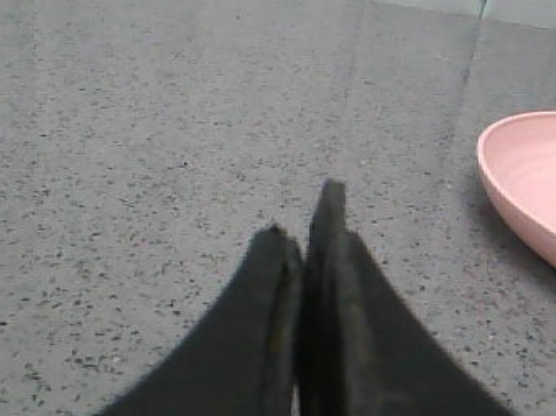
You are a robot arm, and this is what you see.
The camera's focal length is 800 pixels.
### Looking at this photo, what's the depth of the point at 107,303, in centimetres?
28.0 cm

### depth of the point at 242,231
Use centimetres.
33.3 cm

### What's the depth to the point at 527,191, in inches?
15.3 in

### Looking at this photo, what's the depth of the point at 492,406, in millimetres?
73 mm

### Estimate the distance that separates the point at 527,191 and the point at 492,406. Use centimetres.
33.3 cm

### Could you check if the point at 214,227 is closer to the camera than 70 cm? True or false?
true

